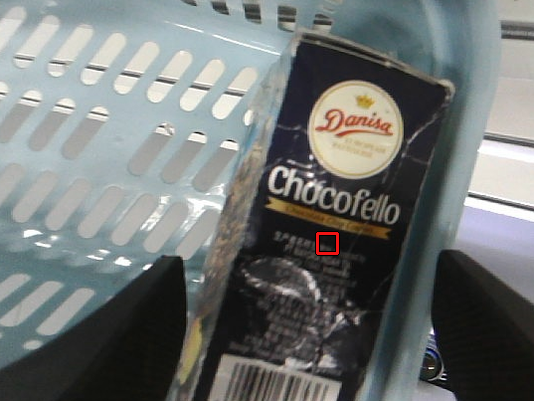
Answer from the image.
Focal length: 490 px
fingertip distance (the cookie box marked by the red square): 1.3 cm.
